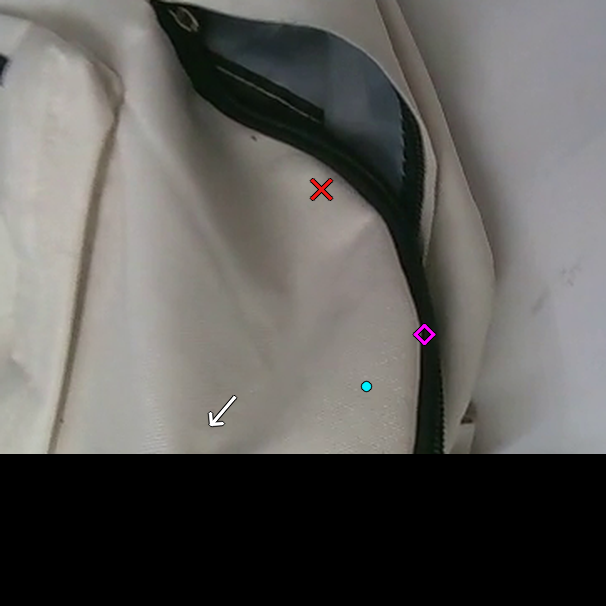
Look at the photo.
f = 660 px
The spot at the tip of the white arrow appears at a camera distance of 0.180 m.
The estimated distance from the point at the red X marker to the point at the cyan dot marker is 0.065 m.
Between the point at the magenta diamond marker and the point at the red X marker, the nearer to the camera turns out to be the point at the magenta diamond marker.
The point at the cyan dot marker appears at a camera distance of 0.172 m.
